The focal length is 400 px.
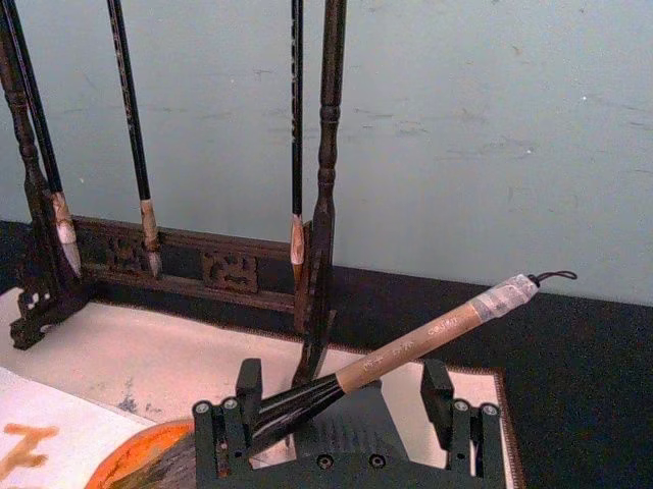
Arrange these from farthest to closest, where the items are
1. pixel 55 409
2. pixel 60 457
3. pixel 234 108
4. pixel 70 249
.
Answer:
pixel 234 108 > pixel 70 249 > pixel 55 409 > pixel 60 457

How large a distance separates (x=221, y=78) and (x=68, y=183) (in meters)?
0.28

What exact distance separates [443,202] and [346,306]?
6.06 inches

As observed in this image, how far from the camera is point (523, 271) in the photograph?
0.45 metres

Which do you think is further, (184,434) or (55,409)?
(55,409)

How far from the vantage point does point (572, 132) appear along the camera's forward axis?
14.89 inches

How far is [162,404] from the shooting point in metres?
0.30

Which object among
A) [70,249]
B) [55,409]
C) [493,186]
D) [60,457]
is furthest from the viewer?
[493,186]

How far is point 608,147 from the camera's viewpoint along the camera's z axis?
37.6cm

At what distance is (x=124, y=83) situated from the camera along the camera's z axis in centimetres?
26.5

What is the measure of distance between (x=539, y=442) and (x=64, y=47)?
61.1 centimetres

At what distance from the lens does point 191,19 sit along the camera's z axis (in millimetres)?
417

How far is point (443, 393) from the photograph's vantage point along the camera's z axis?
0.15 meters

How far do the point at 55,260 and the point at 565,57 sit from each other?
19.15 inches

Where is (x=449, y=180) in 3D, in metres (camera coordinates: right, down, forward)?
(0.132, -0.068, 0.424)

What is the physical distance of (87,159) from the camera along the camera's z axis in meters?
0.52

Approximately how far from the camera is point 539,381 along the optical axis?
323 mm

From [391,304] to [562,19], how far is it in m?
0.30

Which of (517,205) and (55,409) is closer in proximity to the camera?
(55,409)

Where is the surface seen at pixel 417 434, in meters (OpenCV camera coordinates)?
(0.064, 0.130, 0.274)

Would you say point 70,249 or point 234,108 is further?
point 234,108

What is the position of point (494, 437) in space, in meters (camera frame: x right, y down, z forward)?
(0.053, 0.060, 0.125)

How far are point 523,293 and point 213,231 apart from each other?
0.40 meters
